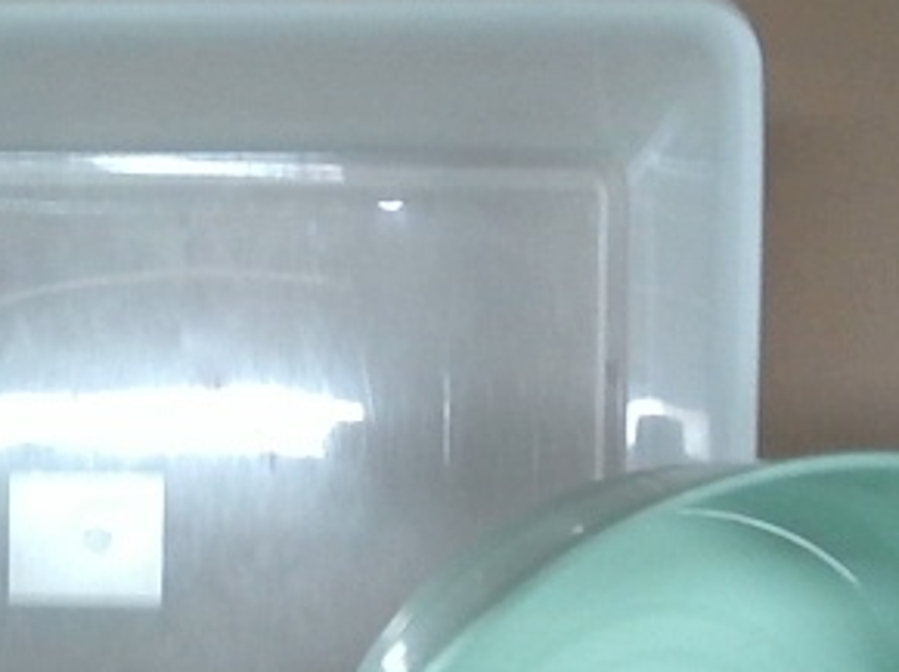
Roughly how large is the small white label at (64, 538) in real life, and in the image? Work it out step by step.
Actual span ≈ 4.4 cm
Edge pixels: (10, 538), (162, 538)
Apparent span = 162 - 10 = 152 px
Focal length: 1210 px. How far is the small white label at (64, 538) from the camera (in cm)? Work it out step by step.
Distance from the camera = focal length × actual span / apparent span = 1210 × 4.4 / 152 = 35.0 cm
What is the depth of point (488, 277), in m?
0.337
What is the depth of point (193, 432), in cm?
34.0
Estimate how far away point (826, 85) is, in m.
0.336
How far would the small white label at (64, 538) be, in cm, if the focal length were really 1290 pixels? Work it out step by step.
Distance from the camera = focal length × actual span / apparent span = 1290 × 4.4 / 152 = 37.3 cm
